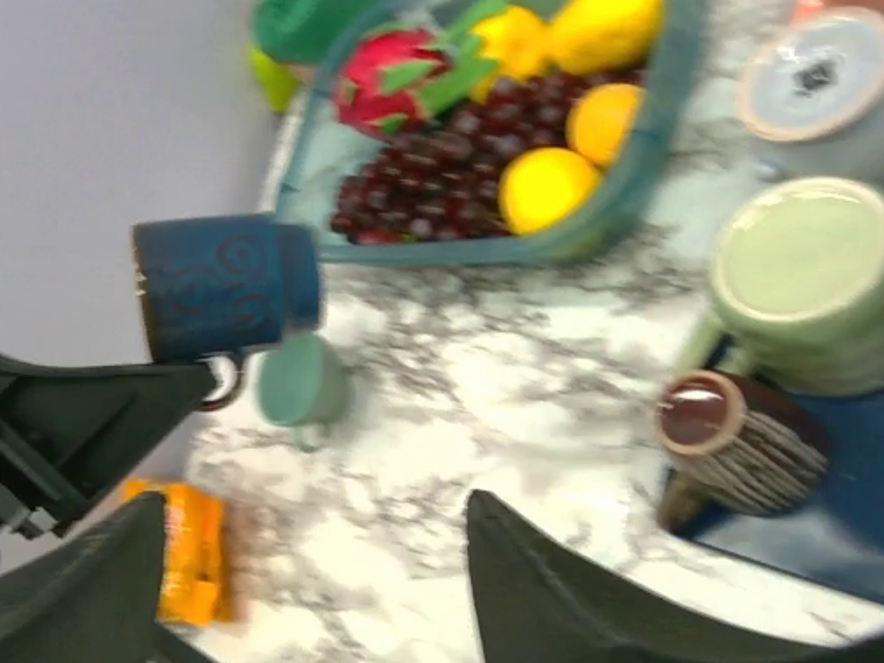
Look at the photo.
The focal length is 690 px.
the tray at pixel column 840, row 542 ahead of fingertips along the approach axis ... 90 millimeters.
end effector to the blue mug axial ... 149 millimeters.
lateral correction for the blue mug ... Left 42 millimeters.
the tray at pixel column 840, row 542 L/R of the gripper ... Right.
